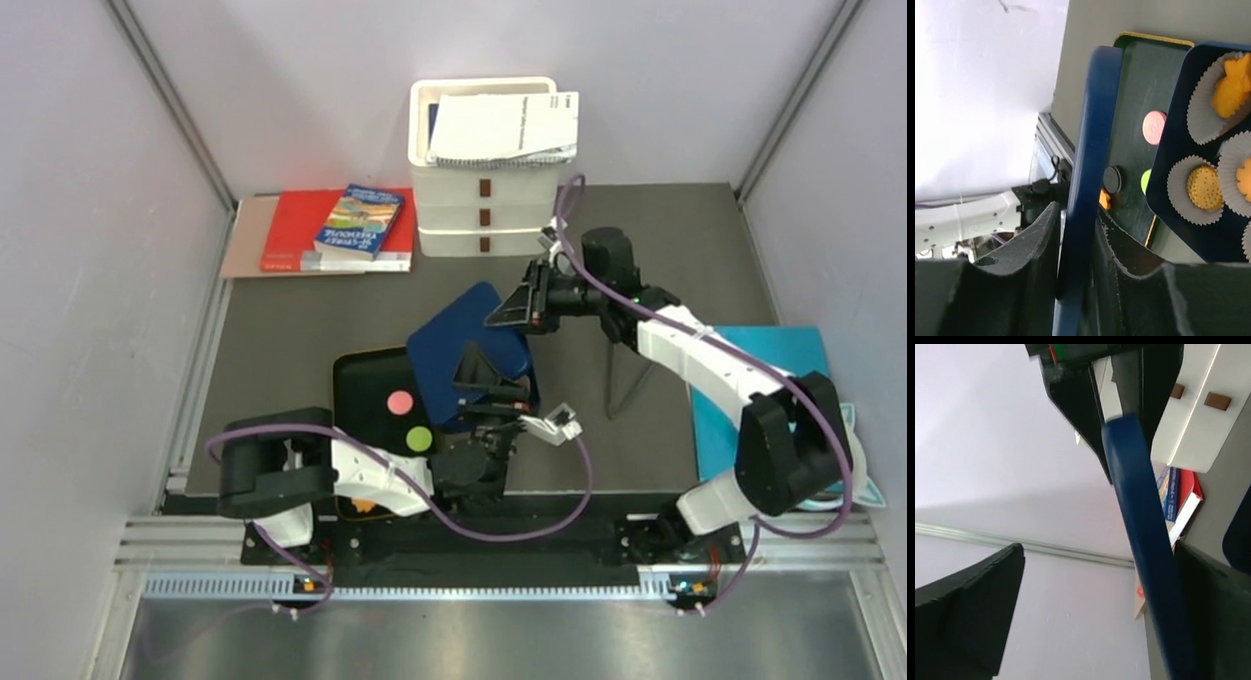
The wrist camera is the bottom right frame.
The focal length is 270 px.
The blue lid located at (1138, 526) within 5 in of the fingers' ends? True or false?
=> True
